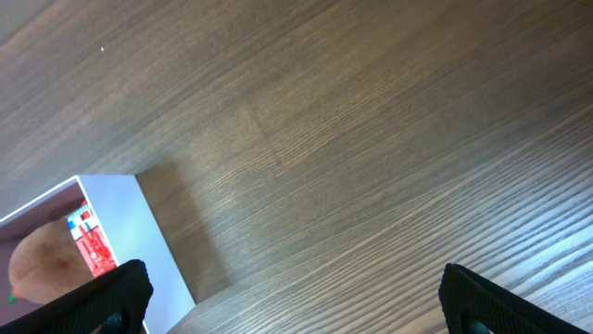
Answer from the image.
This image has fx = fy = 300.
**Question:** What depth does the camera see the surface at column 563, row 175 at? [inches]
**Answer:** approx. 12.8 in

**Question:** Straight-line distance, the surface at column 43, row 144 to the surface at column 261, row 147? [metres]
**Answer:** approx. 0.317 m

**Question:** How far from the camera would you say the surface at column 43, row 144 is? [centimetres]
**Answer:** approx. 41.9 cm

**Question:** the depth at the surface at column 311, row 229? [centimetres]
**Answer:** approx. 36.2 cm

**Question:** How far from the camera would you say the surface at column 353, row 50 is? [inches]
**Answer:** approx. 14.2 in

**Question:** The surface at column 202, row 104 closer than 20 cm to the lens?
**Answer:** no

